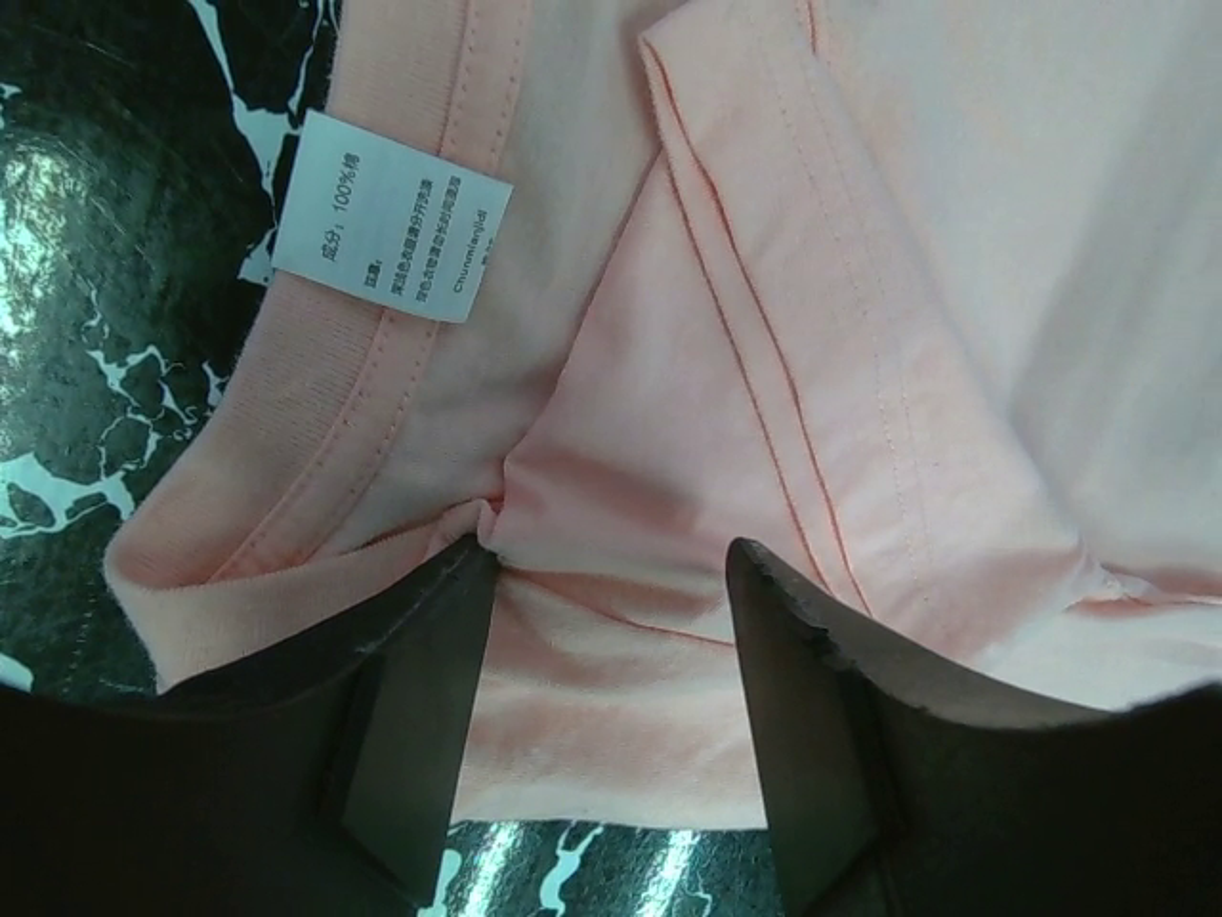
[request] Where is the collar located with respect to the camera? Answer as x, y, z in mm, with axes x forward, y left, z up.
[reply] 129, 40, 14
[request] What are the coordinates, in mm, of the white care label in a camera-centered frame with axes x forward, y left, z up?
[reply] 123, 37, 40
